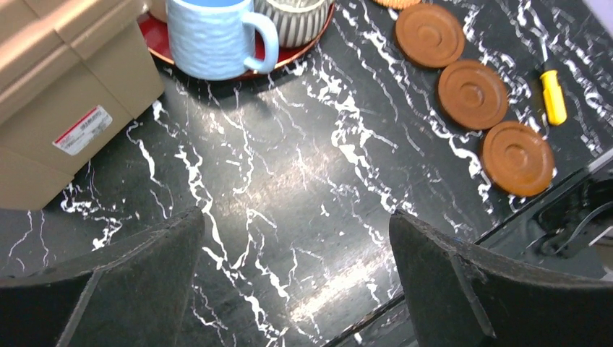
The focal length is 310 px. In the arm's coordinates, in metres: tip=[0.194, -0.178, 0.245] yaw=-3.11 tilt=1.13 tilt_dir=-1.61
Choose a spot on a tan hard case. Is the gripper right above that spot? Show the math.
Tan hard case: at (58, 87)
Going straight down, the gripper lands at: (267, 239)
Error right in the image ≈ -0.177 m
Error up in the image ≈ 0.110 m
Image right, in the arm's axes = (cos(yaw), sin(yaw)) = (cos(-3.11), sin(-3.11)) = (-1.000, -0.032)
Image up, in the arm's axes = (-sin(yaw), cos(yaw)) = (0.032, -1.000)
Move = error right × image right + error up × image up = -0.177 × (-1.000, -0.032) + 0.110 × (0.032, -1.000) = (0.181, -0.104) m
New position = tip + move = (0.194, -0.178) + (0.181, -0.104) = (0.375, -0.282) m
Distance to move = √(0.181² + (-0.104)²) = 0.209 m
Lined up (within 0.02 m)? 0.209 ≥ 0.02, so no
